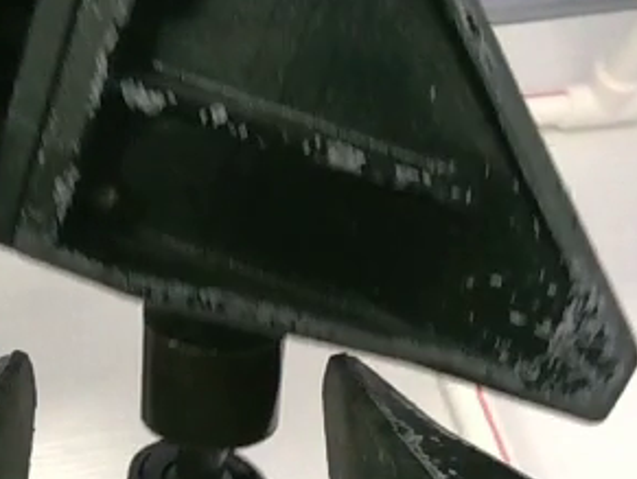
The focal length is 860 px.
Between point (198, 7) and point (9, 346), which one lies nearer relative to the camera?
point (198, 7)

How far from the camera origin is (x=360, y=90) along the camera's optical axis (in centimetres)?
10.7

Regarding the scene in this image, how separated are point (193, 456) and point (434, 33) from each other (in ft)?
0.268

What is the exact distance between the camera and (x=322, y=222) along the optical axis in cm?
11.1

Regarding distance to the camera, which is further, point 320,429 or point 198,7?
point 320,429

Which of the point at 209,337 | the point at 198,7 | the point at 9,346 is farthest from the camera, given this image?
the point at 9,346

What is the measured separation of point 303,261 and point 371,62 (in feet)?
0.087

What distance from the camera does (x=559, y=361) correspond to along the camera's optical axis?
0.388 feet

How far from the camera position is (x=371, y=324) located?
4.57 inches

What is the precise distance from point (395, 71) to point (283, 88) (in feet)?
0.045

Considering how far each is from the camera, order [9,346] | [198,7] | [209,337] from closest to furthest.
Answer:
[198,7], [209,337], [9,346]

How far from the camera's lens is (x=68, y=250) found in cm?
10.2

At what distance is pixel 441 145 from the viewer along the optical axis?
0.358 ft

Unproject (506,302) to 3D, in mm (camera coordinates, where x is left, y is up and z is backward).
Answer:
(-24, -8, -116)

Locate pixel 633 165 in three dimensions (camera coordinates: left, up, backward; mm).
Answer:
(-236, 56, -684)

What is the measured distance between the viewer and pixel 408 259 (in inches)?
4.47

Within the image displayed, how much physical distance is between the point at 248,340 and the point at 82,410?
1.278 feet

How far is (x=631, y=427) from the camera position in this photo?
0.556m

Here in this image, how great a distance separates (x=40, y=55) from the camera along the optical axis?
0.094m

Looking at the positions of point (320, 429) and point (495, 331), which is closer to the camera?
point (495, 331)

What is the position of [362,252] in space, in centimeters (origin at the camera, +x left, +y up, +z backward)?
(-0.5, -0.2, -11.3)

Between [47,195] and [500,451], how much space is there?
45.3cm
